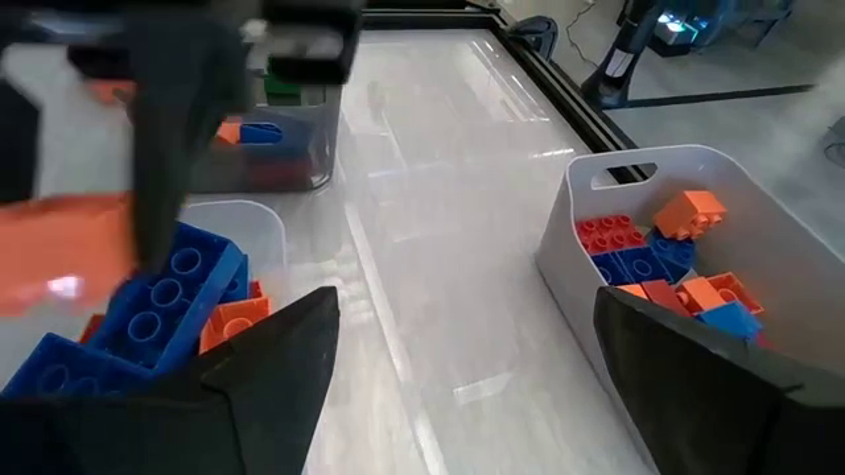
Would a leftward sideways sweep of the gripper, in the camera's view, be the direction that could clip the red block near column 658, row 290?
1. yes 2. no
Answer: 2. no
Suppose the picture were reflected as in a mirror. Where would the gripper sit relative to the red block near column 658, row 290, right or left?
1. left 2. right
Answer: 2. right
